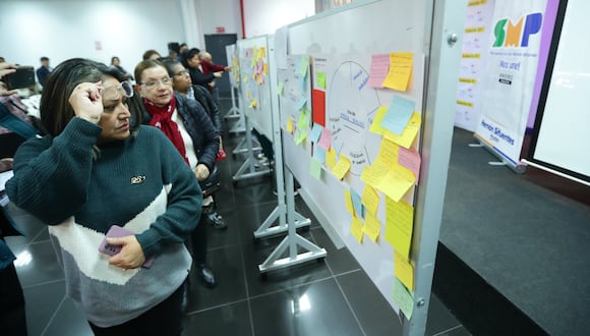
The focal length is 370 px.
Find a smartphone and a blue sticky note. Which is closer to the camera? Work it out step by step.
Smartphone: at (117, 248), depth ≈ 122.4 cm
Blue sticky note: at (398, 114), depth ≈ 103.8 cm
Compare the depths: 103.8 < 122.4
Closer: blue sticky note
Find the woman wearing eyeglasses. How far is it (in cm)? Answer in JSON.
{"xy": [183, 137], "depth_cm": 210.9}
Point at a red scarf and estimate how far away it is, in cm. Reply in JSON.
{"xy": [167, 123], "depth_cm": 203.0}
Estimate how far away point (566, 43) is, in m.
2.794
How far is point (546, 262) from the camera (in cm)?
211.1
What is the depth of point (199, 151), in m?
2.234
